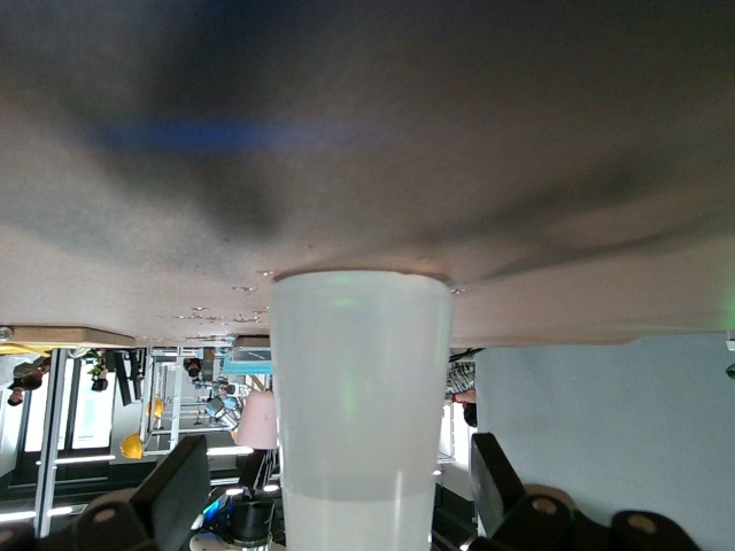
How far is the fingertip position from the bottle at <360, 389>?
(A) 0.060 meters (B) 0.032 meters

(B) 0.032 meters

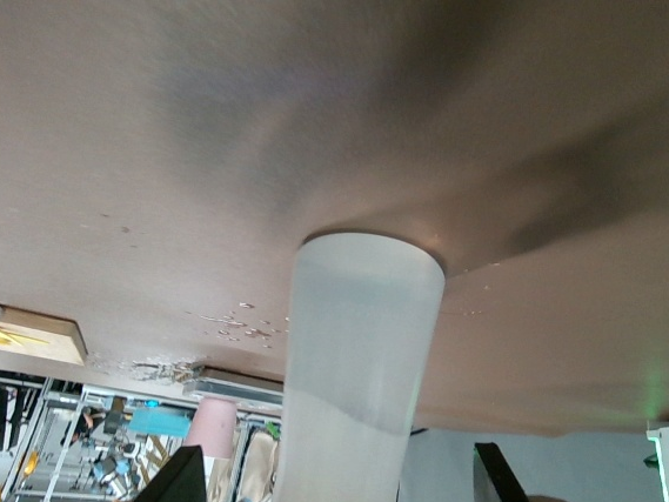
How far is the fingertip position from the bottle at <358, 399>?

0.021 meters

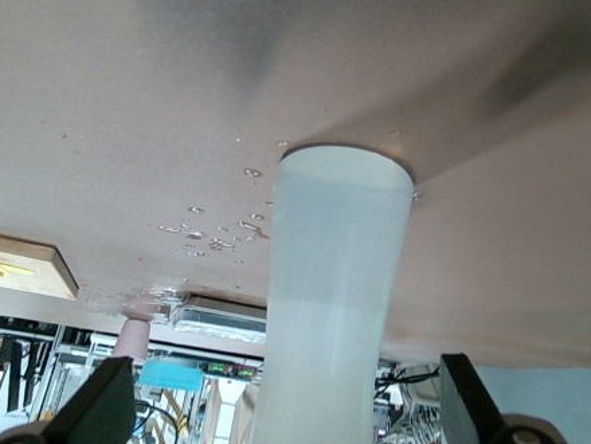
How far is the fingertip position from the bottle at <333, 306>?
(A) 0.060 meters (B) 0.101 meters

(A) 0.060 meters

